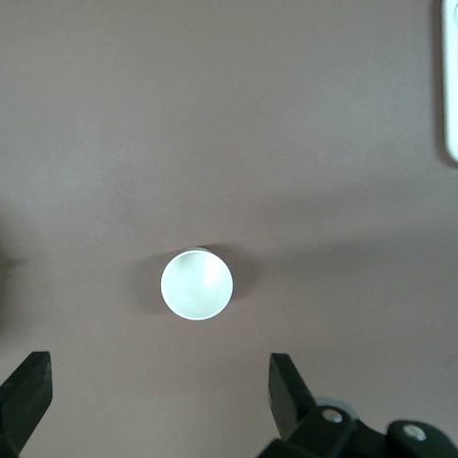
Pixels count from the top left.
How far do the arm's fingertips sit from the cup at (x=196, y=279)?
A) 15.6 centimeters
B) 31.3 centimeters
C) 63.0 centimeters
D) 126.8 centimeters
Answer:
B) 31.3 centimeters
